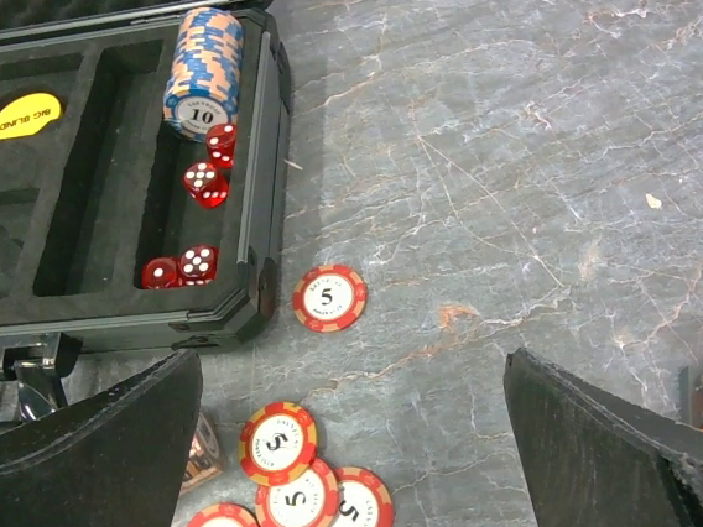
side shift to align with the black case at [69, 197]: Left: 153 mm.
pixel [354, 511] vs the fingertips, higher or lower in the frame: Lower.
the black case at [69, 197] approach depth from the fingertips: 142 mm.
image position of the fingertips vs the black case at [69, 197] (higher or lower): Lower.
